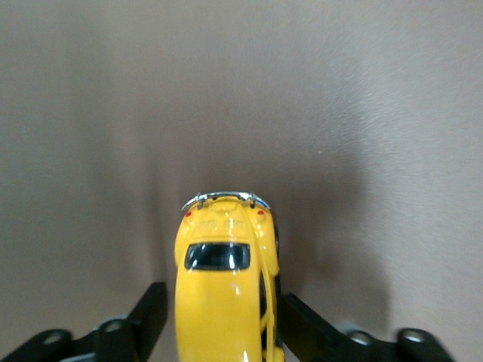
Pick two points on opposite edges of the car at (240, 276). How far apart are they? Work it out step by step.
Actual size: about 4.3 cm
Edges: (177, 277), (277, 276)
Size in pixels = sqrt((277 - 177)^2 + (277 - 276)^2) = 100 px
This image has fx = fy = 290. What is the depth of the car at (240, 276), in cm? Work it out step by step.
Depth = focal length * actual size / size in pixels = 290 * 4.3 / 100 = 12.5 cm
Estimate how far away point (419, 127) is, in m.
0.12
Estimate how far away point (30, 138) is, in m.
0.16
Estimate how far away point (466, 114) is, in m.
0.12
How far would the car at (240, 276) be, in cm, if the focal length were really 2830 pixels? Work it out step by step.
Depth = focal length * actual size / size in pixels = 2830 * 4.3 / 100 = 121.7 cm
